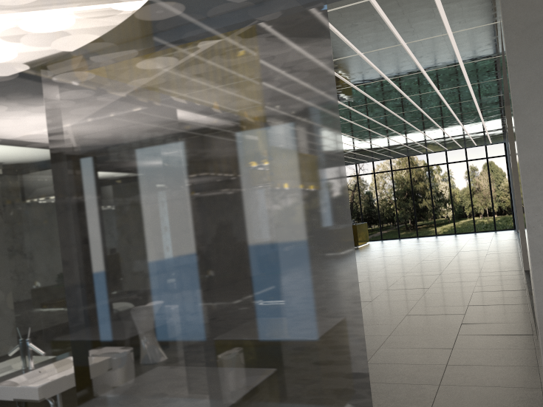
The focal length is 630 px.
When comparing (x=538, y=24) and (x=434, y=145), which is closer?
(x=538, y=24)

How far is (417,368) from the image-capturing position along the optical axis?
10563 mm

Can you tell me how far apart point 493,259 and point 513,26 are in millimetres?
18949

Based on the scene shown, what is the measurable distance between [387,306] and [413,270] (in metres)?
8.75

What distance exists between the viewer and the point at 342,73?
53.7 ft

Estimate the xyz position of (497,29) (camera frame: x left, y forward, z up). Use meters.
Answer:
(-4.45, 14.44, 3.51)

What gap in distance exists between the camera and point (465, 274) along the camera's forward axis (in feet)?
75.7

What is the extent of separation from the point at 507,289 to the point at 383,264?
1074 centimetres

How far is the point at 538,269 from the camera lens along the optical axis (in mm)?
9735

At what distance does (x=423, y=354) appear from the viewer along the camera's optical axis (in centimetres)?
1146

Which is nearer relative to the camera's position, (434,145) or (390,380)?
(390,380)

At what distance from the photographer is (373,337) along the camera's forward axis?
43.6 feet

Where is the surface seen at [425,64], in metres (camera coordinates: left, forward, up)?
(-3.61, 16.85, 3.37)

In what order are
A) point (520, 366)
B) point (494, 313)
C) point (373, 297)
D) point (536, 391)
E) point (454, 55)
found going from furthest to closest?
1. point (373, 297)
2. point (454, 55)
3. point (494, 313)
4. point (520, 366)
5. point (536, 391)

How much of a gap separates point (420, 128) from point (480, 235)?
15.6 metres

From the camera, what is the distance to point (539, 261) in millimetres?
9735

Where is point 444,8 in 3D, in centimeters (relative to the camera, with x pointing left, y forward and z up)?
(-291, 1218, 339)

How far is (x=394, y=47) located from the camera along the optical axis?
14.5 m

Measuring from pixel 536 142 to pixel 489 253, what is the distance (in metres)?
21.5

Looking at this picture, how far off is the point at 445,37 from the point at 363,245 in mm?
31808

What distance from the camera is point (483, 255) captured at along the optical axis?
29765mm

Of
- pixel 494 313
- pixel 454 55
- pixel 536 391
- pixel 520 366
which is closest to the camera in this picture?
pixel 536 391

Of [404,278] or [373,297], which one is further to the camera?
[404,278]
